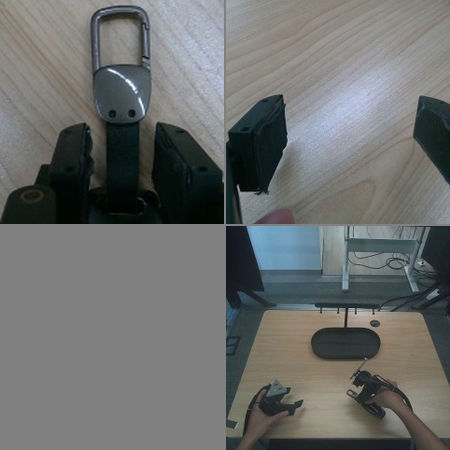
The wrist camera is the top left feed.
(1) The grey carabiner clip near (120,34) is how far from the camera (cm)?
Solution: The camera is 11.4 cm from the grey carabiner clip near (120,34).
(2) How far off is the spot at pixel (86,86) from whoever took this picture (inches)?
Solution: Its depth is about 4.5 in.
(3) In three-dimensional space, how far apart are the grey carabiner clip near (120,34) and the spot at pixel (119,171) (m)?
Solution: It comes to 0.053 m.
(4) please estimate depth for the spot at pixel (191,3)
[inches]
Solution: Somewhere near 4.5 in.
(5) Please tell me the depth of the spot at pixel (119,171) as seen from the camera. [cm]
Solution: About 8.9 cm from the camera.
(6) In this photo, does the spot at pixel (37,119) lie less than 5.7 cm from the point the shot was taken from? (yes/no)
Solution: No.
